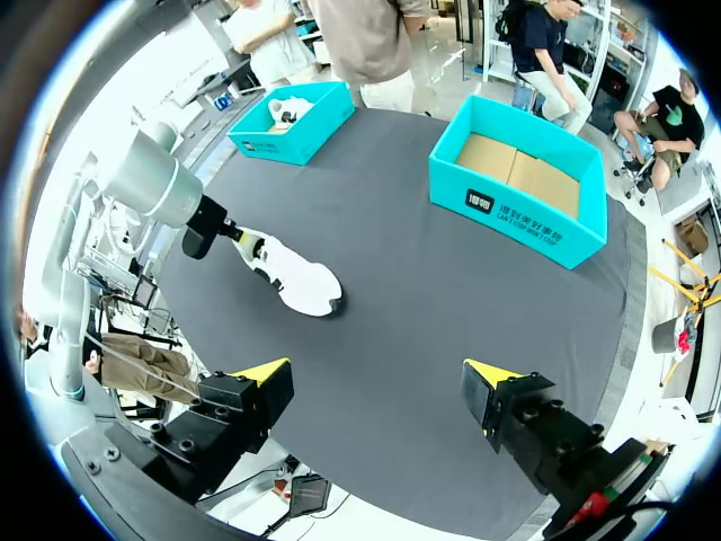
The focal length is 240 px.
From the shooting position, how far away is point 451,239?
18.79 inches

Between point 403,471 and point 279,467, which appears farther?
point 279,467

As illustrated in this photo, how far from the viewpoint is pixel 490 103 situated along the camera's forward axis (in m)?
0.426

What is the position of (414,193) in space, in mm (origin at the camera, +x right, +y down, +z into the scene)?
(84, -198, 529)

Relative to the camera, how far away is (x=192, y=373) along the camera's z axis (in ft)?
4.415

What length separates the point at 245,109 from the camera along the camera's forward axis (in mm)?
1019

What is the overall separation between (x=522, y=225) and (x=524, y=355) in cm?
25.3

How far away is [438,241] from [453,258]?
1.89 inches

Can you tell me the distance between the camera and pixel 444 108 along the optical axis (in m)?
1.698

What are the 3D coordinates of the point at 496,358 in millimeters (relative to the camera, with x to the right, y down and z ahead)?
(222, 154, 389)

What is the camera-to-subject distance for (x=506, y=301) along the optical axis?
16.40 inches

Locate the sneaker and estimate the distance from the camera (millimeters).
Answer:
[296, 276], 444 millimeters

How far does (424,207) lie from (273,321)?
43.2 centimetres

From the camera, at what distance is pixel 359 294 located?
48.0 cm

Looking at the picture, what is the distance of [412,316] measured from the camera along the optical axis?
446mm

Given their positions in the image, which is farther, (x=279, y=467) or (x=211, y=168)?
(x=211, y=168)

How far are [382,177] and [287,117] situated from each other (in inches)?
18.66

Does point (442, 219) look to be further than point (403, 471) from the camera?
Yes
